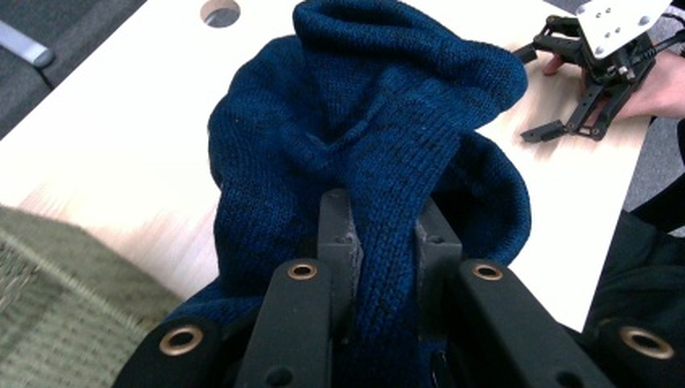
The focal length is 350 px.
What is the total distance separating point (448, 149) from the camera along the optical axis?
0.095 metres

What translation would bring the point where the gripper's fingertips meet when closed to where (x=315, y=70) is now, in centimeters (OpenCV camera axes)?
(-2.0, -5.6, 2.4)

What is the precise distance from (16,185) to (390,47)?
16.49 inches

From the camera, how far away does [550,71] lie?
416mm

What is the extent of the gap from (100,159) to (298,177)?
13.26 inches

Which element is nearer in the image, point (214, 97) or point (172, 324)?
point (172, 324)

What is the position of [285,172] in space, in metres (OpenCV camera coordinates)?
(-0.020, -0.008, 0.124)

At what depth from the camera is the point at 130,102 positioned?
0.385 metres

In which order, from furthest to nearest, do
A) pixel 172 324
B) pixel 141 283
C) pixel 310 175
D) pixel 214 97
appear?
pixel 214 97 → pixel 141 283 → pixel 310 175 → pixel 172 324

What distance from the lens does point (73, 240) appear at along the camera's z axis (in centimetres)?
29.0

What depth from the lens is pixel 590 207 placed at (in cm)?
37.7

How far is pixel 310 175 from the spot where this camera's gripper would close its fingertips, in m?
0.027

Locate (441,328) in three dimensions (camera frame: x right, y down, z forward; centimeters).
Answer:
(2.3, 3.1, 8.1)

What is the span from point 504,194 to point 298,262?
75 mm

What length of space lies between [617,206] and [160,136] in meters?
0.501

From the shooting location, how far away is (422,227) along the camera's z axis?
0.277 ft

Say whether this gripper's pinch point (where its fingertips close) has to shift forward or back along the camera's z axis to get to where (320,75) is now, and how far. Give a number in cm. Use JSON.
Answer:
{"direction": "forward", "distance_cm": 2.2}

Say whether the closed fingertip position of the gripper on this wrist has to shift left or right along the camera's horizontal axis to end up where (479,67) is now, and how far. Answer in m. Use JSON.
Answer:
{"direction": "right", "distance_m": 0.032}

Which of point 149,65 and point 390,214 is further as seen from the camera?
point 149,65

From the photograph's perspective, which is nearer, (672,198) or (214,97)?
(214,97)

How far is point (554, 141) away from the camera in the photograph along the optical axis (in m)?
0.399

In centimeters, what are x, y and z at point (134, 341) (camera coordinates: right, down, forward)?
(-18.3, 13.0, 30.7)

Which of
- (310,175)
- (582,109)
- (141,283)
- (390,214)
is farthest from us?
(582,109)

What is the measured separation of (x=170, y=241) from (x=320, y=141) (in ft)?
0.891

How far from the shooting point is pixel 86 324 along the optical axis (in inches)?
12.18

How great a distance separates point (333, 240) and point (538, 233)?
13.87 inches

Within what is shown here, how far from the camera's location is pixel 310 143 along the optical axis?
5.14 inches
